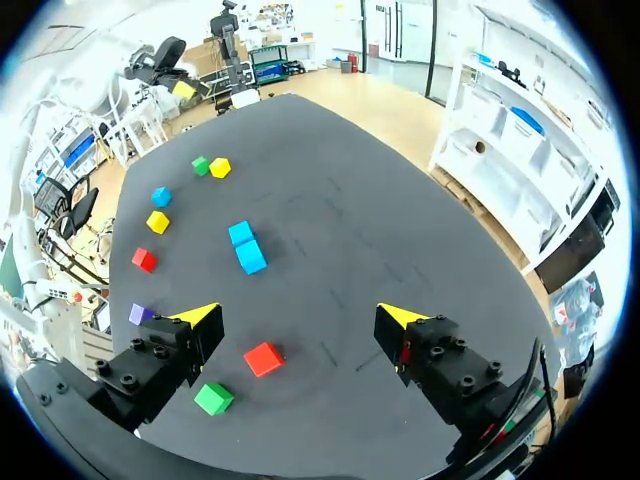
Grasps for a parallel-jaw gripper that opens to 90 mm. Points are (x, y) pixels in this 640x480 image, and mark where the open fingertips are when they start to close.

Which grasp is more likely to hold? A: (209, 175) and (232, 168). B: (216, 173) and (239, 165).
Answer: A

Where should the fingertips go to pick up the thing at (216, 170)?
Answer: [[207, 182], [233, 160]]

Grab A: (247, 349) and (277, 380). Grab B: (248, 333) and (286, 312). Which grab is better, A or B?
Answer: A

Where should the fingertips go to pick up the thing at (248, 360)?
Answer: [[249, 371], [286, 348]]

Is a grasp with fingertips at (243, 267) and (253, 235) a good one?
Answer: No

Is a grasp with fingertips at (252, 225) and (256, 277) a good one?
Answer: Yes

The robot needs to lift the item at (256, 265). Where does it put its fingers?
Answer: [[232, 258], [265, 242]]

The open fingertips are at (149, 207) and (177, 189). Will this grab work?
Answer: Yes

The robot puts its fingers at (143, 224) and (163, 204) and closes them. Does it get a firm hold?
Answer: No

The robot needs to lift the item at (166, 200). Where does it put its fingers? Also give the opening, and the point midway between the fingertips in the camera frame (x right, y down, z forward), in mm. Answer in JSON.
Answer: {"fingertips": [[153, 208], [173, 190]], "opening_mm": 62, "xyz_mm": [-313, -73, 384]}

